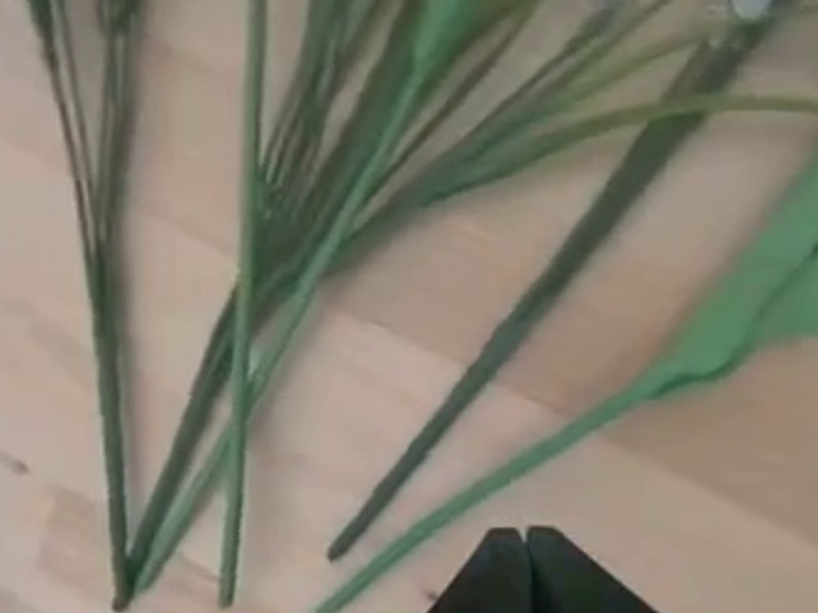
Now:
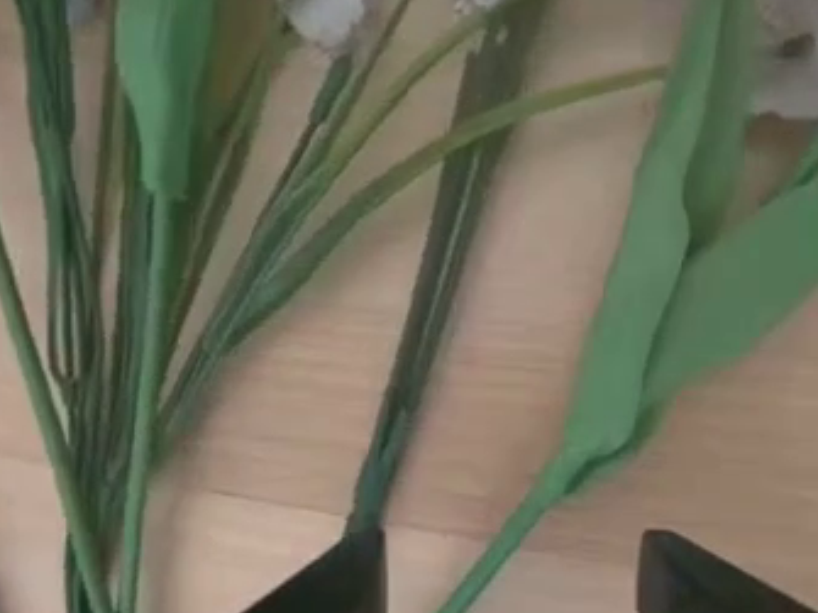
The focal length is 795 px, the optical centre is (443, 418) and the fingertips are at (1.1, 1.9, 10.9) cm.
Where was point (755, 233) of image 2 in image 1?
out of view
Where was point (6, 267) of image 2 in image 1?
[255, 73]
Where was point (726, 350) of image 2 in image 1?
[805, 326]
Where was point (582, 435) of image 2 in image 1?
[679, 357]
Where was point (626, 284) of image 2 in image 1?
[756, 256]
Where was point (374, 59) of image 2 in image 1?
[633, 26]
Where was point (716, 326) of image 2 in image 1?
[806, 306]
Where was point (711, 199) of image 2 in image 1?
out of view
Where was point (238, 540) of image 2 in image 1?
[362, 359]
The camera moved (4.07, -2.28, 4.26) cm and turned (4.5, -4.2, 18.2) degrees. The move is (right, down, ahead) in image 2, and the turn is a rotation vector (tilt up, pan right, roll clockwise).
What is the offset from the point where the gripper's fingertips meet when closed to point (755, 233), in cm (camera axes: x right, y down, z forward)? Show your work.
Match in image 1: out of view, so can't triangulate
Depth ≈ 13.0 cm
Right of the camera = (x − centre x) × depth / focal length = (755 − 443) × 13.0 / 795 = 5.1 cm
Down from the camera = (y − centre y) × depth / focal length = (233 − 418) × 13.0 / 795 = -3.0 cm
Offset = (right, down, depth) − fingertips = (5.1, -3.0, 13.0) − (1.1, 1.9, 10.9) = (4.0, -4.9, 2.1) cm
Is that point where the fingertips would close? no
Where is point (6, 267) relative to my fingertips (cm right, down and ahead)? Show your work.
Match in image 1: (255, 73)
Lens distortion: small
Corrected for the turn = (255, 73) rotated by (-4.5, 4.2, -18.2) degrees = (235, 212)
Shift in x = 235 − 6 = 229 px
Pixels from centre = 235 − 443 = -208 px
Depth = (focal length × move right − pixels from centre × move ahead) / shift = (795 × 4.07 − (-208) × 4.26) / 229 = (3235.65 − (-886.08)) / 229 = 4121.73 / 229 = 18.0 cm
Right of the camera = (x − centre x) × depth / focal length = (6 − 443) × 18.0 / 795 = -9.9 cm
Down from the camera = (y − centre y) × depth / focal length = (267 − 418) × 18.0 / 795 = -3.4 cm
Offset = (right, down, depth) − fingertips = (-9.9, -3.4, 18.0) − (1.1, 1.9, 10.9) = (-11.0, -5.3, 7.1) cm
Is that point where the fingertips would close? no
